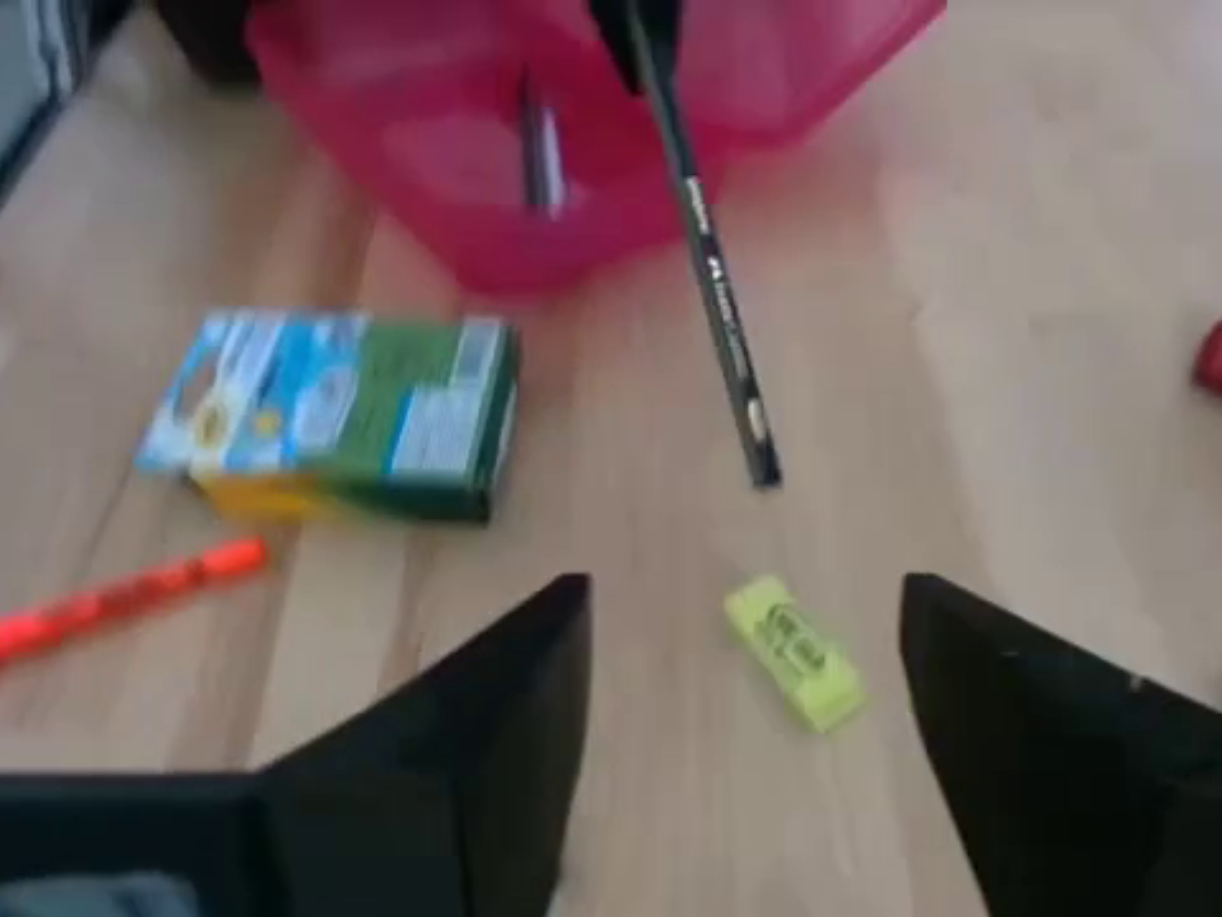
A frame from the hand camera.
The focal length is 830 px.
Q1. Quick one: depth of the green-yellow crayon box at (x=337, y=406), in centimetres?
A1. 28.1

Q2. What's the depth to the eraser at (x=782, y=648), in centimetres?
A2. 25.2

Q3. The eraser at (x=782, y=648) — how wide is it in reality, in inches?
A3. 0.8

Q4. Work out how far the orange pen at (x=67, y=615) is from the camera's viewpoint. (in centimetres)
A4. 26.0

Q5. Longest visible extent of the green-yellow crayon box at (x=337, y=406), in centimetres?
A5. 12.1

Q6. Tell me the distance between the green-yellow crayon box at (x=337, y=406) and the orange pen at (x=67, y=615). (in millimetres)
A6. 106

